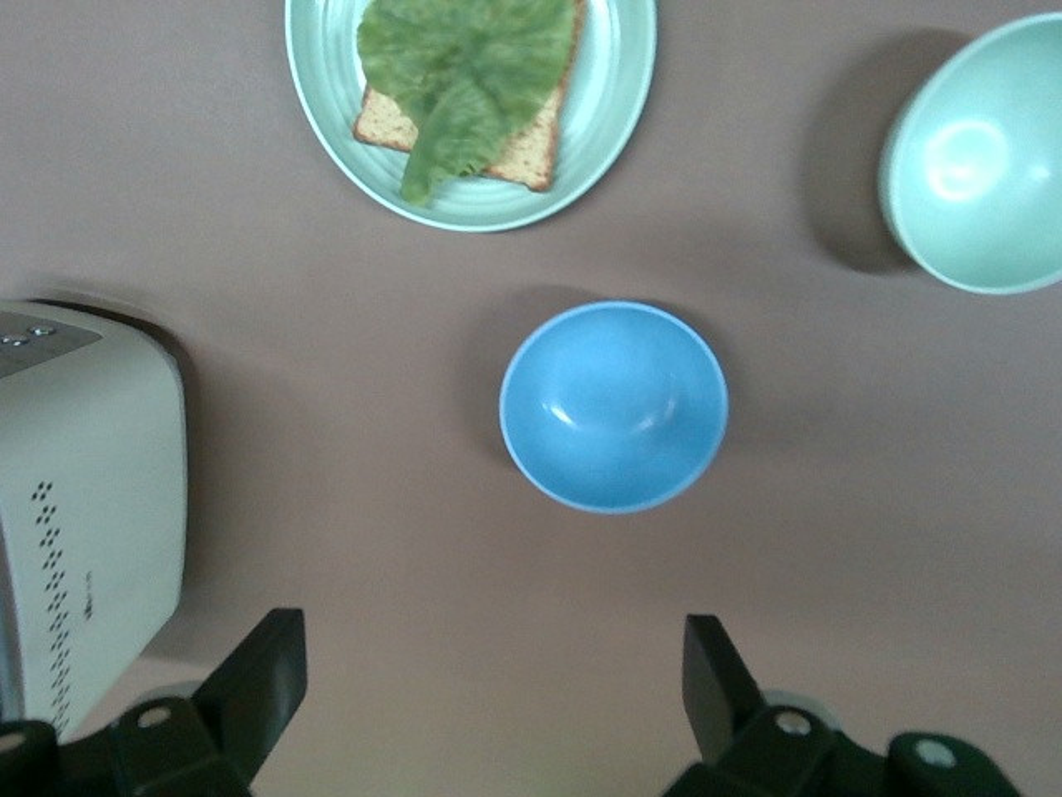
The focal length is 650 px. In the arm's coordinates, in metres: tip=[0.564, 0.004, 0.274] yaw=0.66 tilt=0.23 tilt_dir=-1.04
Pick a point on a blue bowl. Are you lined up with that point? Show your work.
Blue bowl: pixel (614, 389)
Where the gripper would land: (531, 378)
Error right in the image ≈ 0.054 m
Error up in the image ≈ -0.017 m
Image right, in the arm's axes = (cos(yaw), sin(yaw)) = (cos(0.66), sin(0.66)) = (0.790, 0.613)
Image up, in the arm's axes = (-sin(yaw), cos(yaw)) = (-0.613, 0.790)
Move = error right · image right + error up · image up = 0.054 · (0.790, 0.613) + (-0.017) · (-0.613, 0.790) = (0.053, 0.020) m
New position = tip + move = (0.564, 0.004) + (0.053, 0.020) = (0.617, 0.024) m
Distance to move = √(0.053² + 0.020²) = 0.057 m
Lined up (within 0.02 m)? 0.057 ≥ 0.02, so no
